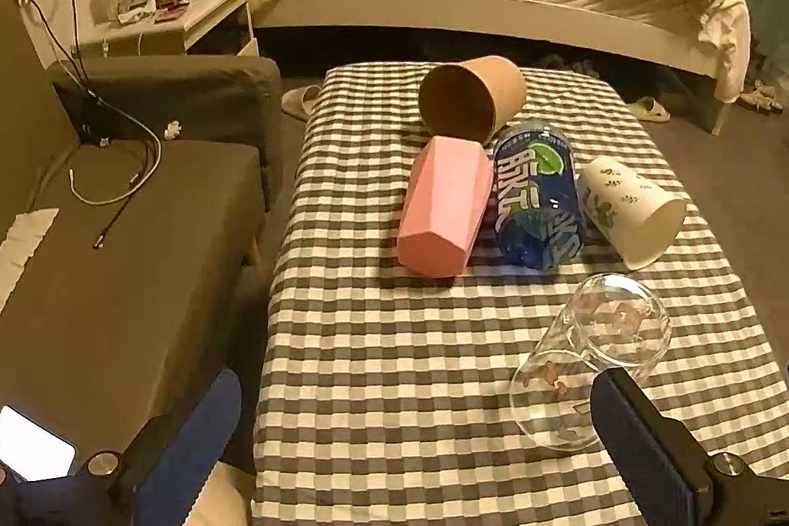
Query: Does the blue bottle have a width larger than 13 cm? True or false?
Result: false
